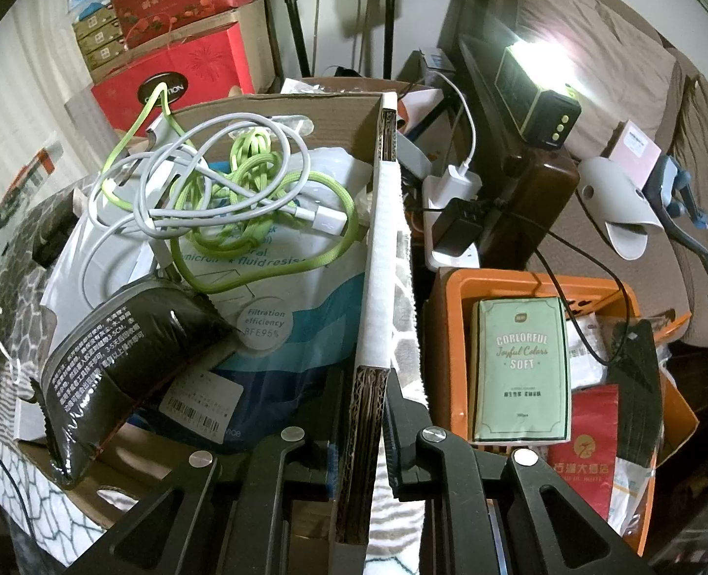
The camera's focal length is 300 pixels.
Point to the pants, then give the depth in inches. I can't see the pants here.
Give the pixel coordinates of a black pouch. (120,356)
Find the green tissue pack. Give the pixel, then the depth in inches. (522,365), 8.2 inches
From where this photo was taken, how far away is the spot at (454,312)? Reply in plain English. The spot at (454,312) sits about 9.5 inches away.
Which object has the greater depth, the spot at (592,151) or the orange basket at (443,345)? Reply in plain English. I think the spot at (592,151).
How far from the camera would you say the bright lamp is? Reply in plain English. About 9.0 inches from the camera.
